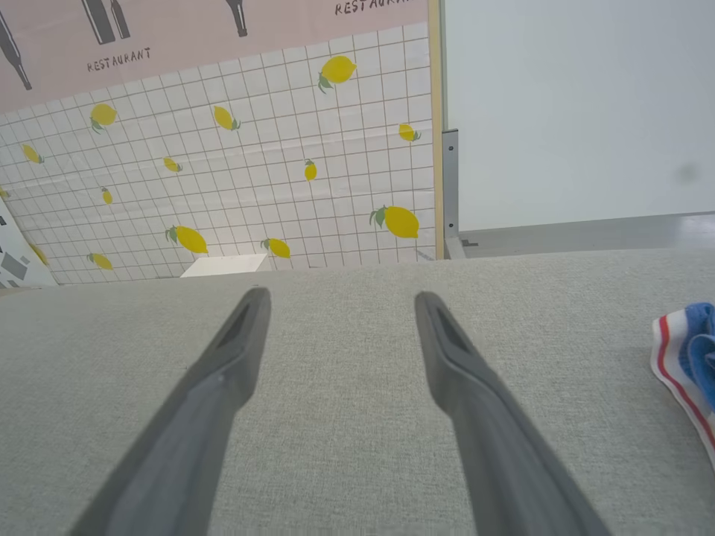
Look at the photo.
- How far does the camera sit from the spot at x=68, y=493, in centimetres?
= 21.5
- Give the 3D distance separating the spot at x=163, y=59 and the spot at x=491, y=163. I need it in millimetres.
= 844
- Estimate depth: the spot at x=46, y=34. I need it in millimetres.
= 759
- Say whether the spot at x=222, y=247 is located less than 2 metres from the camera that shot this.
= Yes.
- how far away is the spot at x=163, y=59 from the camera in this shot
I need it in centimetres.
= 77.5
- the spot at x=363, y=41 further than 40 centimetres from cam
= Yes.
